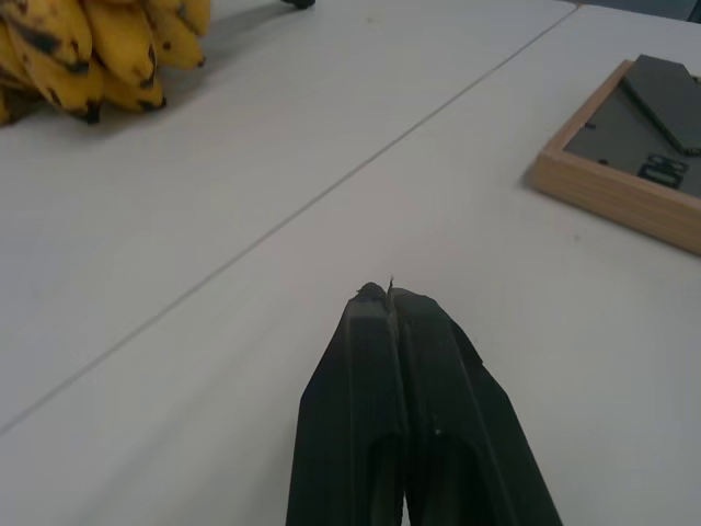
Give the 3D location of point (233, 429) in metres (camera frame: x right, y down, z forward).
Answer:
(-0.041, 0.058, 0.153)

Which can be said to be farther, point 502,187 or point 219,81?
point 219,81

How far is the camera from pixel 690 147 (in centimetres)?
23.0

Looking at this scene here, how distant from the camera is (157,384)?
0.539ft

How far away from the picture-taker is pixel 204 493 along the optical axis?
138 millimetres

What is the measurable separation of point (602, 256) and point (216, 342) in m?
0.19

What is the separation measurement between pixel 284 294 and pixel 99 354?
7.8cm

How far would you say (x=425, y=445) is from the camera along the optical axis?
2.34 inches

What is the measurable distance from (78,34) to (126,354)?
18.0 centimetres

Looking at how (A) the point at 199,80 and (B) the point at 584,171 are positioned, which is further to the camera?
(A) the point at 199,80

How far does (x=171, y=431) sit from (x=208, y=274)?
0.07 m

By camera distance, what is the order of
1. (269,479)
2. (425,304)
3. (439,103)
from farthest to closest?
1. (439,103)
2. (269,479)
3. (425,304)

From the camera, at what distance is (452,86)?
34.4 centimetres

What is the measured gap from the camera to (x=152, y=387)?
164mm

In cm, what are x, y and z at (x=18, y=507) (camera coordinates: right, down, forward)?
(-10.4, 7.6, 13.5)

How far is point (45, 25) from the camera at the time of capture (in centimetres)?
22.1

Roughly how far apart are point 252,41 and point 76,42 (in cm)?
21.2

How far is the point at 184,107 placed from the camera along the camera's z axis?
31.8 centimetres

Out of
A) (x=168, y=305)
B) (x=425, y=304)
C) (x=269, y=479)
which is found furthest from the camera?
(x=168, y=305)

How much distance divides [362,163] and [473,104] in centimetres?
11.7

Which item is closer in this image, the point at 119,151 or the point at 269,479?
the point at 269,479

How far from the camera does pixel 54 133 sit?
292mm

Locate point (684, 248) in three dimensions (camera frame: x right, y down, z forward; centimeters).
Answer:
(16.8, -0.9, 21.4)
